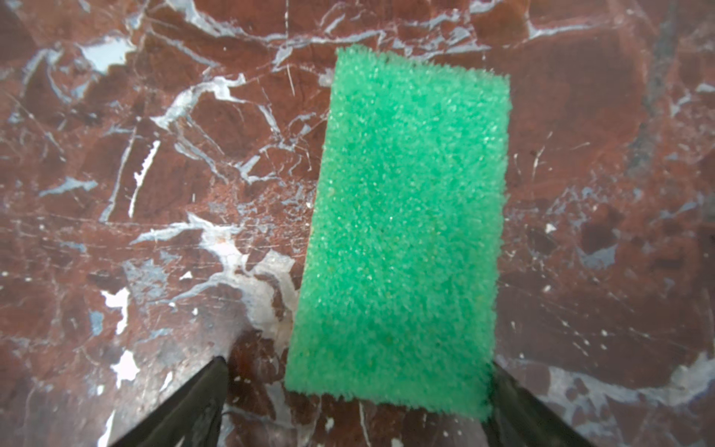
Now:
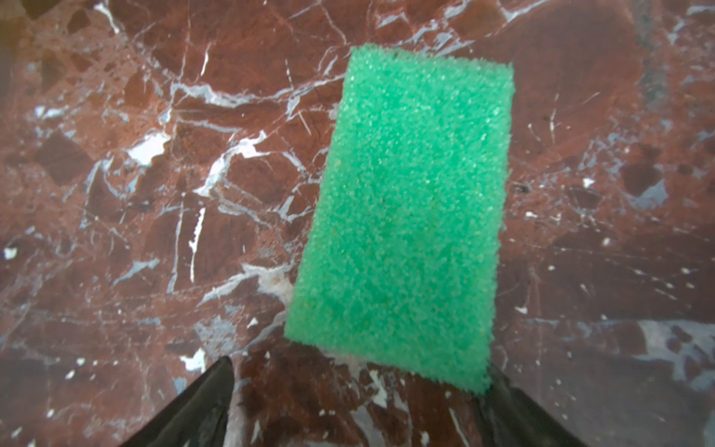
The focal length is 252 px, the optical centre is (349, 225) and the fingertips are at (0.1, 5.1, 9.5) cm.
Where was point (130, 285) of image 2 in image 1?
[58, 201]
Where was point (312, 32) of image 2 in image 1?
out of view
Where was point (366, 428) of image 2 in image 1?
[277, 402]
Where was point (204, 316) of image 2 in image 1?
[136, 255]
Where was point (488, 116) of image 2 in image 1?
[486, 135]
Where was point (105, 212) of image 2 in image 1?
[42, 112]
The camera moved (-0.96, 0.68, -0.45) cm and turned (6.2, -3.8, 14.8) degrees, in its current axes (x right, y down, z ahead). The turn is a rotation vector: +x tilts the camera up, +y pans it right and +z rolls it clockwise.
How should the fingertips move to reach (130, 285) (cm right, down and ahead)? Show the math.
Same point in image 1: (58, 201)
Lens distortion: small
With the camera's turn undone = (58, 201) rotated by (-6.2, 3.8, -14.8) degrees = (98, 297)
Disparity in x = 98 - 130 = -32 px
Pixels from centre = 98 - 349 = -251 px
Depth = (focal length × move right - pixels from centre × move ahead) / disparity = (252 × (-0.96) - (-251) × (-0.45)) / (-32) = (-241.92 - 112.95) / (-32) = -354.87 / (-32) = 11.1 cm
Right of the camera ≈ -9.7 cm
Down from the camera ≈ 2.5 cm
From the fingertips = (right, down, depth) - fingertips = (-9.7, 2.5, 11.1) - (0.1, 5.1, 9.5) = (-9.8, -2.6, 1.6) cm
If I closed now, would that point be between the fingertips? no
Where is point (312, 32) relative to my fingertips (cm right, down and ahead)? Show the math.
Same point in image 1: out of view, so can't triangulate
Depth ≈ 13.8 cm
Right of the camera ≈ -2.0 cm
Down from the camera ≈ -9.9 cm
From the fingertips = (right, down, depth) - fingertips = (-2.0, -9.9, 13.8) - (0.1, 5.1, 9.5) = (-2.1, -15.0, 4.3) cm
If I closed now, would that point be between the fingertips? no
